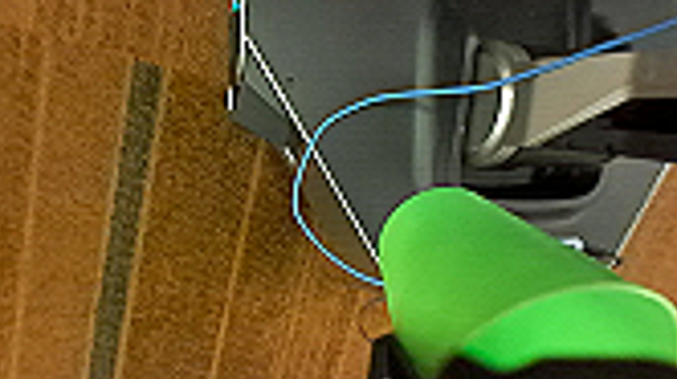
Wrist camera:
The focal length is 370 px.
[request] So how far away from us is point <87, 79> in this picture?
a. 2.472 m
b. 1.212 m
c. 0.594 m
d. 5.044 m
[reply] c. 0.594 m
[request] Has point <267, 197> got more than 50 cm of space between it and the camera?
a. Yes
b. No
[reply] a. Yes
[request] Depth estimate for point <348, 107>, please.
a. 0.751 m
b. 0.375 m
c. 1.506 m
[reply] b. 0.375 m
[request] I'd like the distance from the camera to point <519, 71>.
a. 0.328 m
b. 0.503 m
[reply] a. 0.328 m
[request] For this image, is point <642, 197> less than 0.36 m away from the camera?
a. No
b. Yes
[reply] a. No
